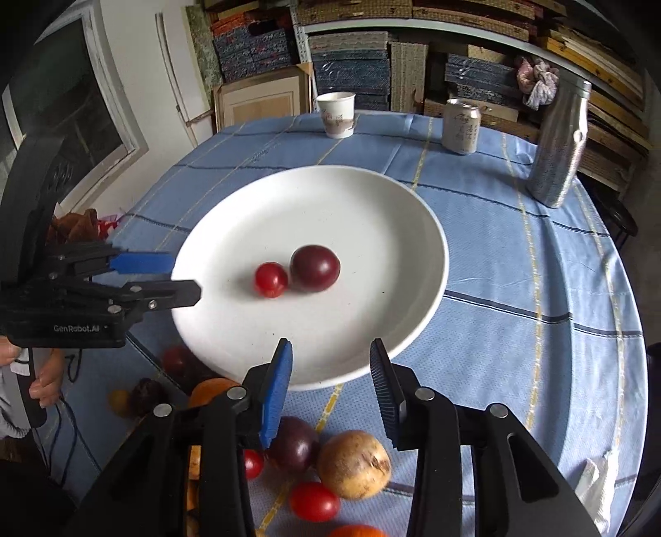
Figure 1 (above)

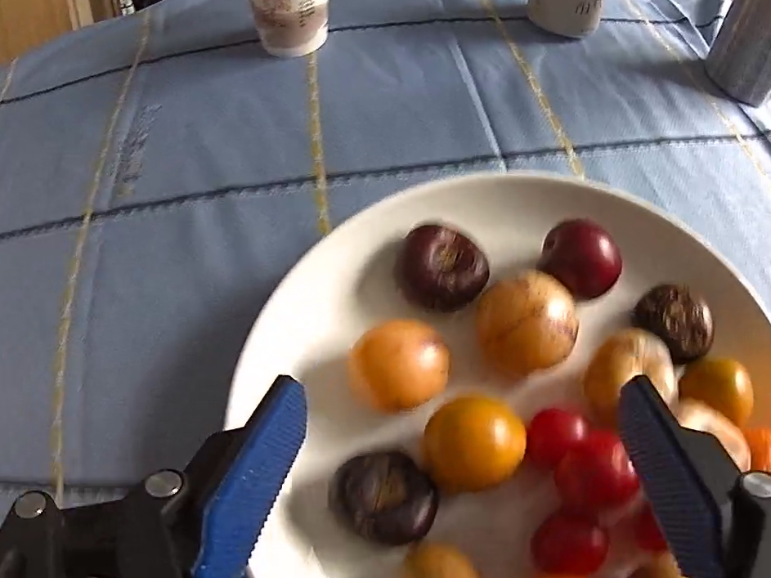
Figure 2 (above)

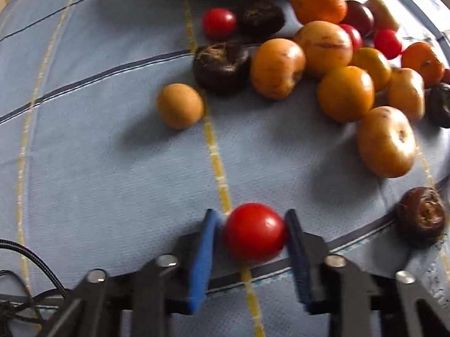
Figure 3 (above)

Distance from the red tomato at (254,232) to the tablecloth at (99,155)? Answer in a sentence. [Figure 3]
They're about 110 millimeters apart.
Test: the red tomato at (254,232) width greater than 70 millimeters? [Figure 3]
nope
